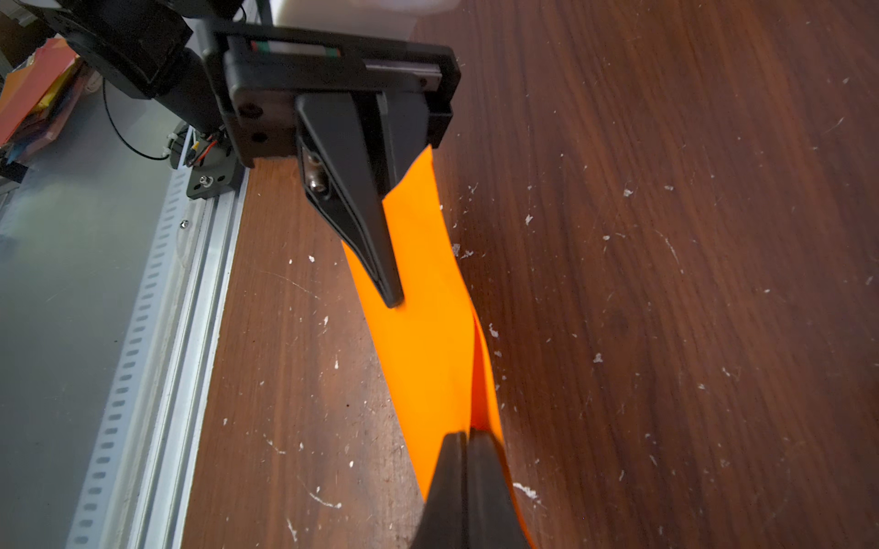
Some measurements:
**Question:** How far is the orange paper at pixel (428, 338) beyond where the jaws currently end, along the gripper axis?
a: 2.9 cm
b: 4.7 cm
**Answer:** a

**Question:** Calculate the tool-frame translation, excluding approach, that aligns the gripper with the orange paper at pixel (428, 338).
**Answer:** left by 1.0 cm and up by 1.8 cm

